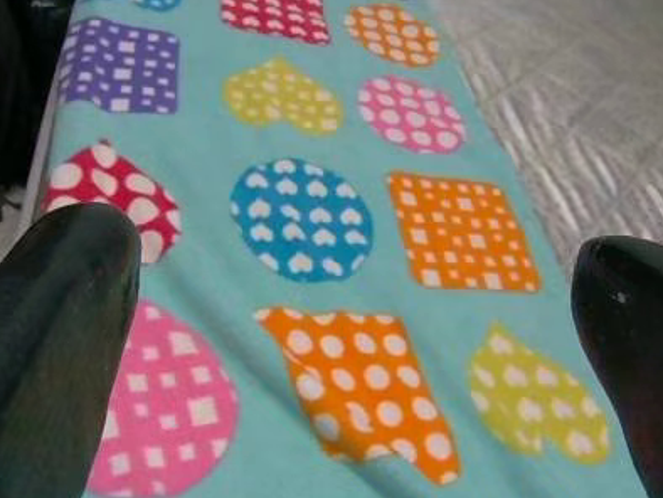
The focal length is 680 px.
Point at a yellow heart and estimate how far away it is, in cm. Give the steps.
Location: (529, 401)
Opposite edges: (470, 362), (606, 455)
Size in pixels = √((606 − 470)² + (455 − 362)²) = 165 px
Real size ≈ 12.3 cm
Distance = focal length × real size ÷ size in pixels = 680 × 12.3 ÷ 165 = 50.7 cm
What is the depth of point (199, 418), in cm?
43.3
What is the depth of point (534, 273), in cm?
63.0
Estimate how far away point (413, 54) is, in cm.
83.6
